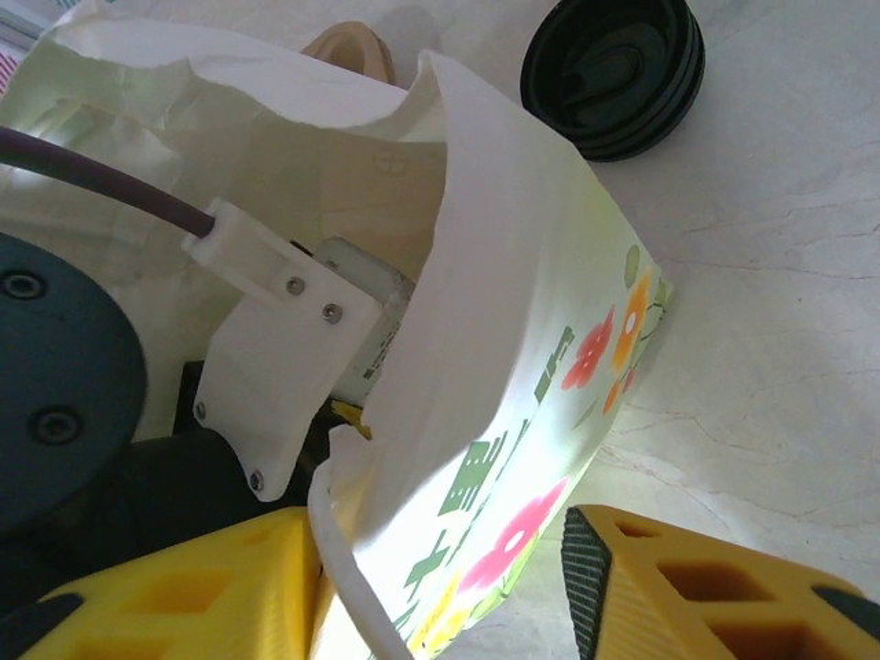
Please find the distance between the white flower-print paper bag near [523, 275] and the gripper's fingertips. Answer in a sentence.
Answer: The white flower-print paper bag near [523, 275] lies roughly 0.047 metres from the fingertips.
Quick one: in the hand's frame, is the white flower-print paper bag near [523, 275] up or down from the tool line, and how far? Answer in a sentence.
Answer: The gripper's vertical error to the white flower-print paper bag near [523, 275], expressed in its own frame, is 0.040 metres up.
